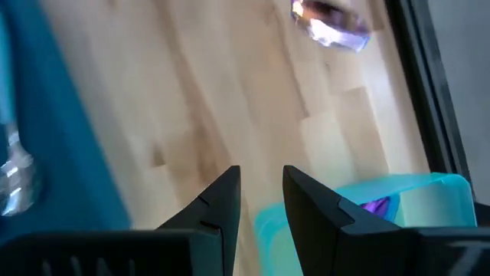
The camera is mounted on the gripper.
How far is the light-blue-handled spoon from me, looking through this camera in centimetres? Answer: About 18.9 cm.
How far should the hand move laterally to line up with the light-blue-handled spoon in centimetres? Answer: Left: 18.3 cm.
